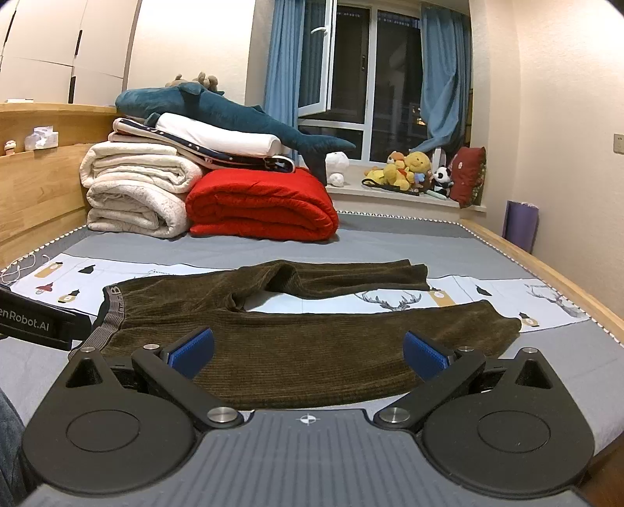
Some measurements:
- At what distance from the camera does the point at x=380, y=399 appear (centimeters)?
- 40.7 centimeters.
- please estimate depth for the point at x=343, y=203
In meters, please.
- 1.609 meters.
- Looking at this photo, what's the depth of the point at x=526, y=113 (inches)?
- 50.2 inches.
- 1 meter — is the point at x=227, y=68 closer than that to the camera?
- No.
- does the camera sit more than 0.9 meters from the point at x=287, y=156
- Yes.
